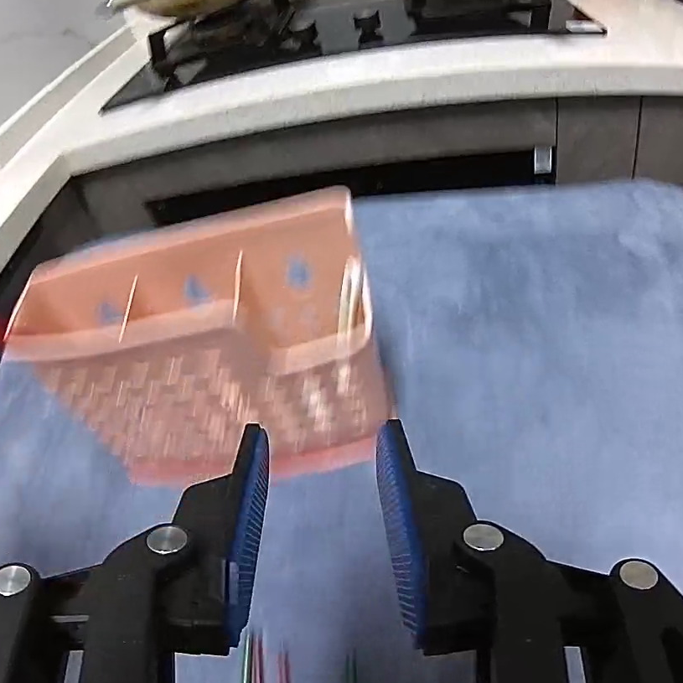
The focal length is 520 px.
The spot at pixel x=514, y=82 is 30 mm above the table.
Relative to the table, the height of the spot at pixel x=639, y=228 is 0 mm.
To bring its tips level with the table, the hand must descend 172 mm.
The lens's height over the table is 289 mm.
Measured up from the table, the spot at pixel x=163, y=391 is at 103 mm.
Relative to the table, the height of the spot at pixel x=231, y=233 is 140 mm.
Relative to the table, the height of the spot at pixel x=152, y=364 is 124 mm.
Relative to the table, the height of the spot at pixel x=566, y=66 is 47 mm.
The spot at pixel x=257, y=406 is 76 mm above the table.
